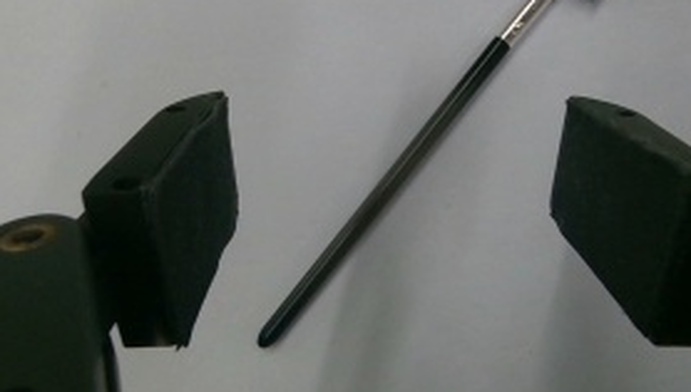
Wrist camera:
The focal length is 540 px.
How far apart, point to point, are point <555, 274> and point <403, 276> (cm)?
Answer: About 4.2 cm
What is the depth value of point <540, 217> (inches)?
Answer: About 5.9 in
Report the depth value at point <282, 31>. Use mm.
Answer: About 174 mm
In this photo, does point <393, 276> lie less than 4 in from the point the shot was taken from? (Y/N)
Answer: N
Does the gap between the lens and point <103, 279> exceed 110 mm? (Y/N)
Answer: N
